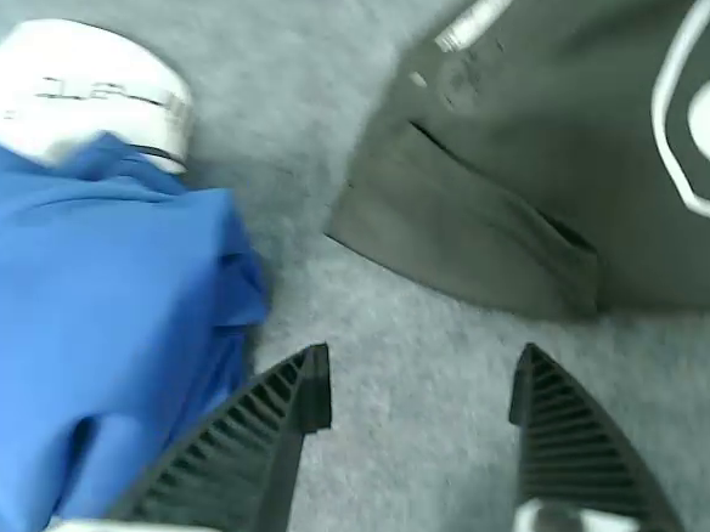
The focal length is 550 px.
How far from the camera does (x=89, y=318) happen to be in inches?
6.47

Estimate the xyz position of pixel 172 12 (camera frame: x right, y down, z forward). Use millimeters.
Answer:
(-98, -136, 296)

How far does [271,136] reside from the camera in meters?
0.280

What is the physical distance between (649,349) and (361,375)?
0.131m

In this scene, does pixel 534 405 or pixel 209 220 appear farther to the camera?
pixel 209 220

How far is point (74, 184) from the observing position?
0.628 feet

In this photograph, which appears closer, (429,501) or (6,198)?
(6,198)

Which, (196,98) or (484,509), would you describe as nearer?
(484,509)

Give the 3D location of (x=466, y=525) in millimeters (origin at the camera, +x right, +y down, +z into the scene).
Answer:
(51, 119, 251)

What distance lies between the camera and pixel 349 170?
0.893ft

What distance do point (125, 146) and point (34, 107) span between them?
0.053 metres

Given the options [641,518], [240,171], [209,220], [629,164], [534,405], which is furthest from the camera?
[240,171]

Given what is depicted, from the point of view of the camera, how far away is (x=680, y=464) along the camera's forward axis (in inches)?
9.49

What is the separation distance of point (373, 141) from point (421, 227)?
5.0cm

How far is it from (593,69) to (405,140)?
0.088m

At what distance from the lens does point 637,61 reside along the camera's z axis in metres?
0.239

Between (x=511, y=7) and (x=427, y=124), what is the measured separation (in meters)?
0.067

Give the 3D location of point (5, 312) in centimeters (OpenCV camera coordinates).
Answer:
(-11.0, 1.5, 17.5)

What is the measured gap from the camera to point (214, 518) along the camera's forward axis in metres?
0.081

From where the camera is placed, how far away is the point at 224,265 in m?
0.183

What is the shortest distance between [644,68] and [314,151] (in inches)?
6.05

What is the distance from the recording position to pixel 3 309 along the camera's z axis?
0.176 m

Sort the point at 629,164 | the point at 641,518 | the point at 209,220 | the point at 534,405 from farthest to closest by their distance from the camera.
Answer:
the point at 629,164, the point at 209,220, the point at 534,405, the point at 641,518
